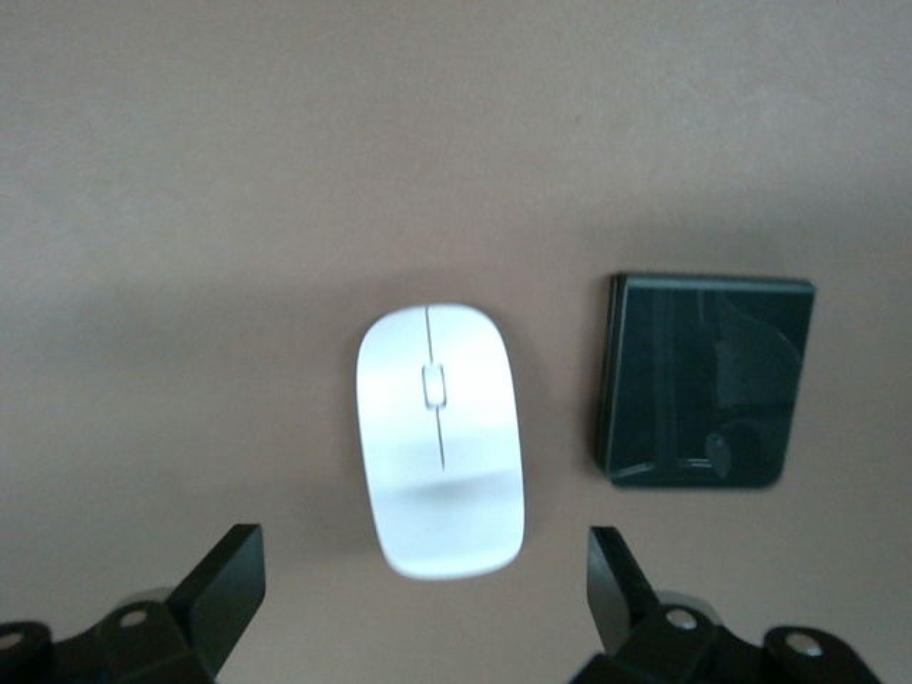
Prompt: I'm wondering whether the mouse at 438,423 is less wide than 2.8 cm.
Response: no

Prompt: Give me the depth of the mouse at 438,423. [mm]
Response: 200 mm

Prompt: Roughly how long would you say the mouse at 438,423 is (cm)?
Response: 11.0 cm

